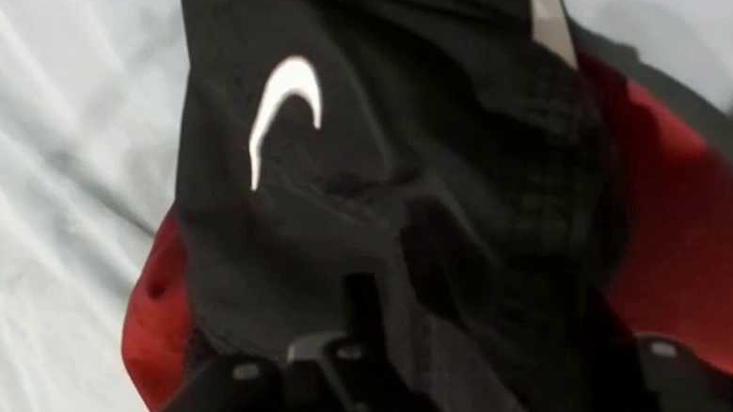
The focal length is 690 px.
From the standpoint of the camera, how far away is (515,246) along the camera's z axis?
5.83 inches

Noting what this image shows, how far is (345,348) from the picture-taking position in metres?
0.126

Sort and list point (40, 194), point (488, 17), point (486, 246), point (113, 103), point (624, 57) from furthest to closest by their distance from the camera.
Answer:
point (40, 194)
point (113, 103)
point (624, 57)
point (488, 17)
point (486, 246)

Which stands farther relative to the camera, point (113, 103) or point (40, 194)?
point (40, 194)

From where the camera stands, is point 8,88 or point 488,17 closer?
point 488,17

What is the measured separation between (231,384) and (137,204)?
21.0cm

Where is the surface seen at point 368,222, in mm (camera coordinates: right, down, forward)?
(0, 4, 165)

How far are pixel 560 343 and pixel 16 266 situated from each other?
0.309 metres

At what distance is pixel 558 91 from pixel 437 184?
3.7 cm

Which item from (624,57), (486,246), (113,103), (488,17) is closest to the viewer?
(486,246)

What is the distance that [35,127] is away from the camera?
0.309 m

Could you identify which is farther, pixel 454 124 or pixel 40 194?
pixel 40 194

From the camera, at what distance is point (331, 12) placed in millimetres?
171

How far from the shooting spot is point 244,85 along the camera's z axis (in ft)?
0.616

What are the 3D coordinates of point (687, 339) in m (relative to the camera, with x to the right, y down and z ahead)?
(0.096, 0.040, 0.208)

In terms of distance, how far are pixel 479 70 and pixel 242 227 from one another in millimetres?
78

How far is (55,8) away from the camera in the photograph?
0.276m

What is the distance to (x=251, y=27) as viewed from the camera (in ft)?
0.603

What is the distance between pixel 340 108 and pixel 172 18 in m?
0.119

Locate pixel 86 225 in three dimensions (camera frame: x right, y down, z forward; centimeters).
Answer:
(-13.3, 0.9, 32.2)

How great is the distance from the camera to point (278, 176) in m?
0.182

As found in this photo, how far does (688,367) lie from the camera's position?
122 millimetres

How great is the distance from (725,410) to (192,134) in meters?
0.156
